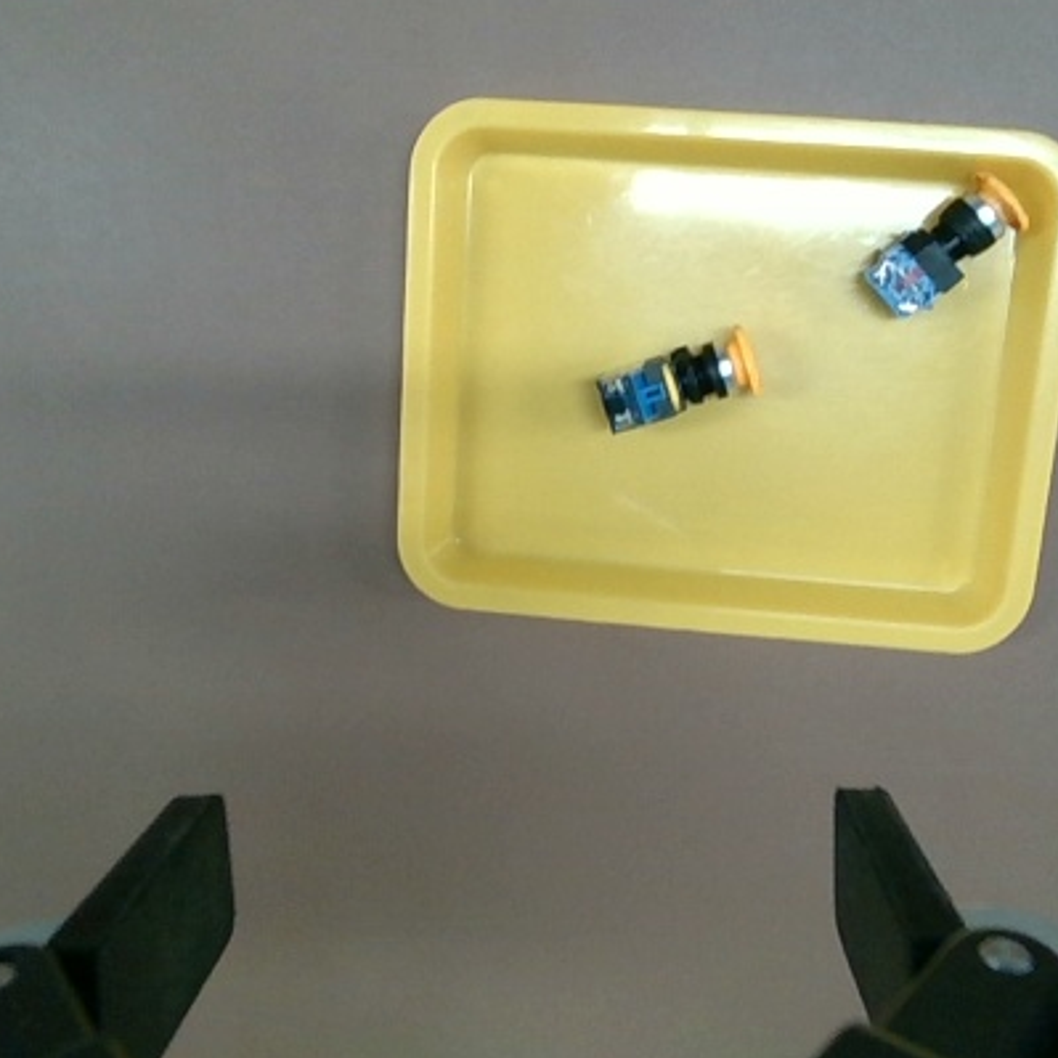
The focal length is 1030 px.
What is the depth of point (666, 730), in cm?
58.0
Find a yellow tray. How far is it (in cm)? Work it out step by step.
Location: (855, 505)
Edge pixels: (719, 630), (755, 114)
Apparent size = √((755 - 719)² + (630 - 114)²) = 517 px
Actual size ≈ 26.2 cm
Distance from the camera = focal length · actual size / apparent size = 1030 · 26.2 / 517 = 52.2 cm
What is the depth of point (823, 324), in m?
0.536
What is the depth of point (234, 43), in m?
0.539
